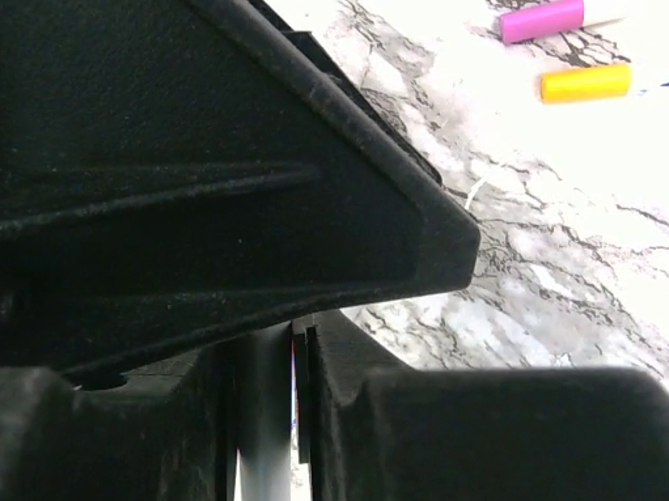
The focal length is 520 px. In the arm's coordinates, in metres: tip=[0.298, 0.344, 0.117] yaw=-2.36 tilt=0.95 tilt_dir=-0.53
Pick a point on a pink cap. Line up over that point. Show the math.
Pink cap: at (557, 17)
Spot straight below the gripper: (269, 280)
Error right in the picture: about 0.091 m
Error up in the picture: about 0.099 m
Picture right, in the arm's axes = (cos(yaw), sin(yaw)) = (cos(-2.36), sin(-2.36)) = (-0.710, -0.704)
Picture up, in the arm's axes = (-sin(yaw), cos(yaw)) = (0.704, -0.710)
Move = error right * picture right + error up * picture up = 0.091 * (-0.710, -0.704) + 0.099 * (0.704, -0.710) = (0.005, -0.134) m
New position = tip + move = (0.298, 0.344) + (0.005, -0.134) = (0.303, 0.210) m
Distance to move = sqrt(0.005^2 + (-0.134)^2) = 0.134 m
Lined up before the move (within 0.02 m)? 0.134 >= 0.02, so no
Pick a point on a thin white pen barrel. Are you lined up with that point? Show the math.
Thin white pen barrel: at (262, 357)
Spot straight below the gripper: (269, 280)
Error right in the picture: about 0.016 m
Error up in the picture: about -0.011 m
Picture right, in the arm's axes = (cos(yaw), sin(yaw)) = (cos(-2.36), sin(-2.36)) = (-0.710, -0.704)
Picture up, in the arm's axes = (-sin(yaw), cos(yaw)) = (0.704, -0.710)
Move = error right * picture right + error up * picture up = 0.016 * (-0.710, -0.704) + (-0.011) * (0.704, -0.710) = (-0.019, -0.003) m
New position = tip + move = (0.298, 0.344) + (-0.019, -0.003) = (0.279, 0.341) m
Distance to move = sqrt((-0.019)^2 + (-0.003)^2) = 0.019 m
Lined up (within 0.02 m)? 0.019 < 0.02, so yes
